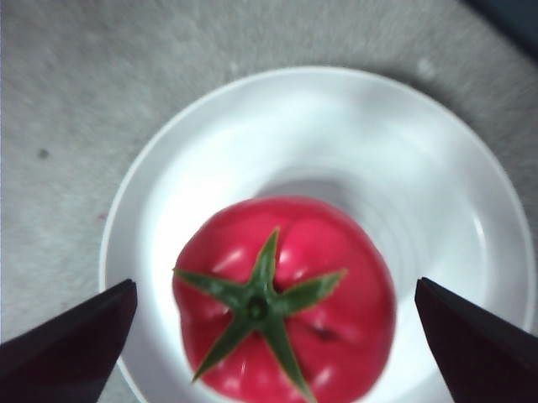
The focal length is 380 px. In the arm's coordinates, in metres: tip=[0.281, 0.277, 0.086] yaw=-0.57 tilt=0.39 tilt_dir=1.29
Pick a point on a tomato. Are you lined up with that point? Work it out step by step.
Tomato: at (339, 329)
Going straight down, the gripper lands at: (278, 291)
Gap right in the image: about 0.019 m
Gap up in the image: about -0.008 m
Image right, in the arm's axes = (cos(yaw), sin(yaw)) = (cos(-0.57), sin(-0.57)) = (0.842, -0.540)
Image up, in the arm's axes = (-sin(yaw), cos(yaw)) = (0.540, 0.842)
Move = gap right * image right + gap up * image up = 0.019 * (0.842, -0.540) + (-0.008) * (0.540, 0.842) = (0.012, -0.017) m
Goal = tip + move = (0.281, 0.277) + (0.012, -0.017) = (0.293, 0.260) m
Length of the move = sqrt(0.012^2 + (-0.017)^2) = 0.021 m
Lined up (within 0.02 m)? 0.021 >= 0.02, so no
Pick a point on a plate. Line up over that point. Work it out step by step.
Plate: at (350, 138)
Going straight down, the gripper lands at: (278, 291)
Gap right in the image: about 0.027 m
Gap up in the image: about 0.059 m
Image right, in the arm's axes = (cos(yaw), sin(yaw)) = (cos(-0.57), sin(-0.57)) = (0.842, -0.540)
Image up, in the arm's axes = (-sin(yaw), cos(yaw)) = (0.540, 0.842)
Move = gap right * image right + gap up * image up = 0.027 * (0.842, -0.540) + 0.059 * (0.540, 0.842) = (0.055, 0.035) m
Goal = tip + move = (0.281, 0.277) + (0.055, 0.035) = (0.336, 0.312) m
Length of the move = sqrt(0.055^2 + 0.035^2) = 0.065 m
Already lined up (within 0.02 m)? 0.065 >= 0.02, so no
